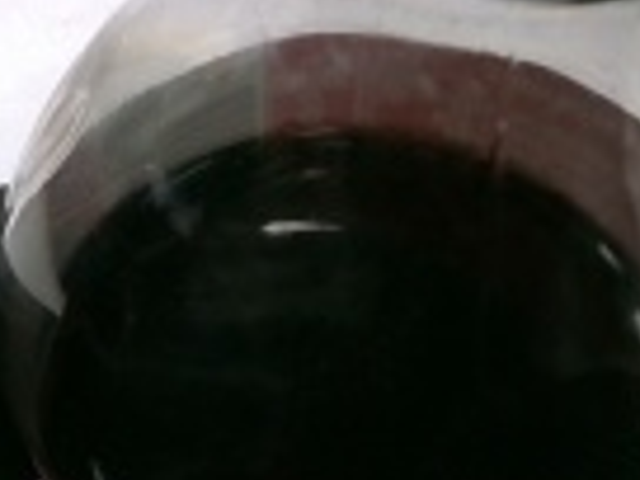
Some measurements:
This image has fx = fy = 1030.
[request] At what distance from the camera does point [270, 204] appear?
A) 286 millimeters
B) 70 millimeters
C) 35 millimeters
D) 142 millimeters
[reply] B
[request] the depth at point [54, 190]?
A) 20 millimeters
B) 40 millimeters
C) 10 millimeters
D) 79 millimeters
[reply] D
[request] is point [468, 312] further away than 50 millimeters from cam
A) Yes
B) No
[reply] A
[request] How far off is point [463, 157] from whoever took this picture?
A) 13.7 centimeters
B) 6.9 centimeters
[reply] B
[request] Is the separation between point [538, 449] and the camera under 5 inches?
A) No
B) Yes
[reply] B
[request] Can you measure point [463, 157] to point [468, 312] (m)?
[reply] 0.010 meters
